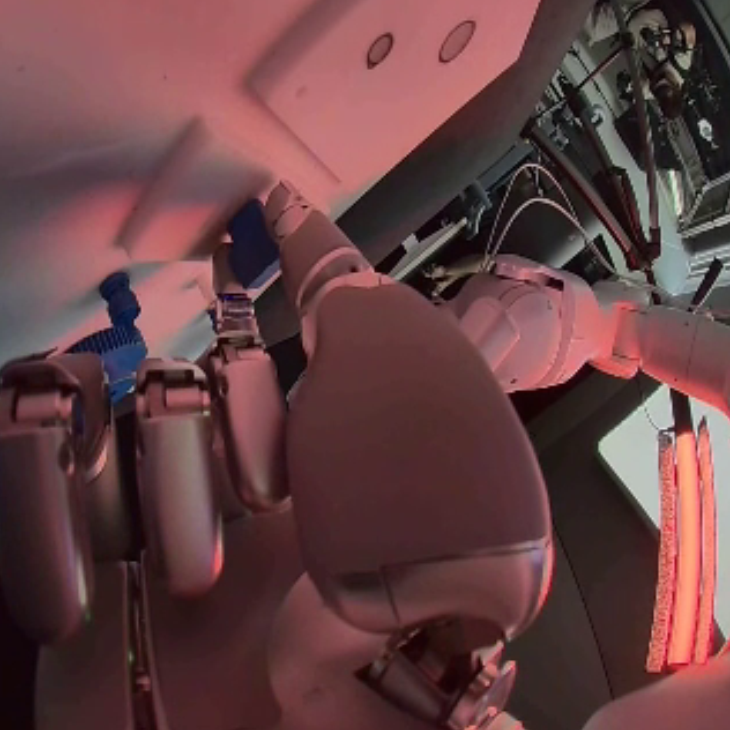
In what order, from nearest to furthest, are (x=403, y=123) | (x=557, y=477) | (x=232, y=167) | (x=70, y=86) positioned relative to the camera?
(x=70, y=86) < (x=232, y=167) < (x=403, y=123) < (x=557, y=477)

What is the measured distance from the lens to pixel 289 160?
12.0 centimetres

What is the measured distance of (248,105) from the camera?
0.260 ft

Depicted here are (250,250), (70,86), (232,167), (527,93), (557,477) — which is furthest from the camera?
(557,477)

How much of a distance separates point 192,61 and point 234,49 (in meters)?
0.012

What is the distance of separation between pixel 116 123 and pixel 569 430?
308.2 centimetres

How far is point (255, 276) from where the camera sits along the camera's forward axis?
11.4cm

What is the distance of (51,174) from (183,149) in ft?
0.131

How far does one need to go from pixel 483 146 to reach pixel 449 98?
0.850 feet

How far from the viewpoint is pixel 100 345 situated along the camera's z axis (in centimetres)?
11.3

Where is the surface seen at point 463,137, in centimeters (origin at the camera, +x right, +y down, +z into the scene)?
(10.7, -18.0, 27.7)

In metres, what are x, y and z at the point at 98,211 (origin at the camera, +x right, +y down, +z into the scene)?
(-0.081, -0.037, 0.066)

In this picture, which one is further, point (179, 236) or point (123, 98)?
point (179, 236)

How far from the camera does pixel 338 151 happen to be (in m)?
0.133

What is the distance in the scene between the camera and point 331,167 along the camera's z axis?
5.61 inches

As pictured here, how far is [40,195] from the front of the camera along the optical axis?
0.147 feet

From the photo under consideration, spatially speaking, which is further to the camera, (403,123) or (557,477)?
(557,477)

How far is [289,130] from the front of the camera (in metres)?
0.105

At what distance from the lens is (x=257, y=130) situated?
9.1cm

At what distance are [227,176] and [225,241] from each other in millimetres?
38

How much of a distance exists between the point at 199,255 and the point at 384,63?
0.102 m

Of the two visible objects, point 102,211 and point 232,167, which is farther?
point 232,167

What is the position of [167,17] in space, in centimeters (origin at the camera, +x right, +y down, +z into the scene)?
(-3.9, -6.0, 4.0)
